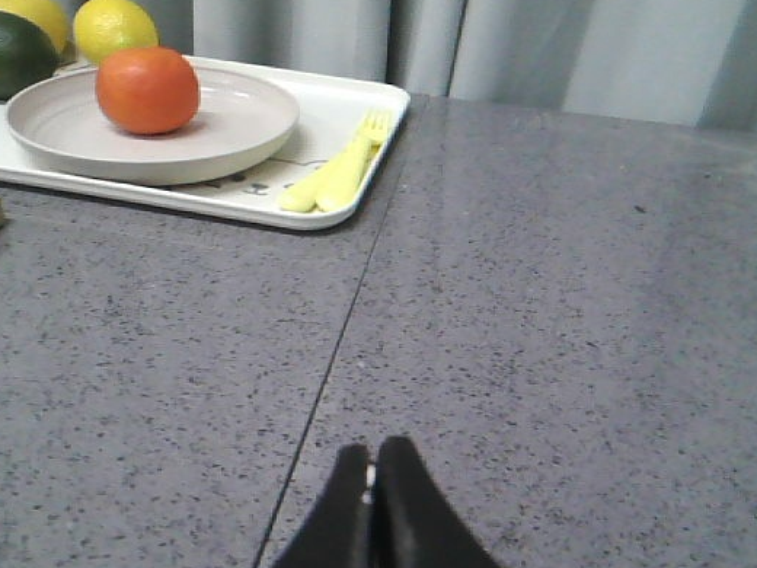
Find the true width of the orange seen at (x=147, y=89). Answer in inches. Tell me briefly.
About 2.7 in, judging by the image.
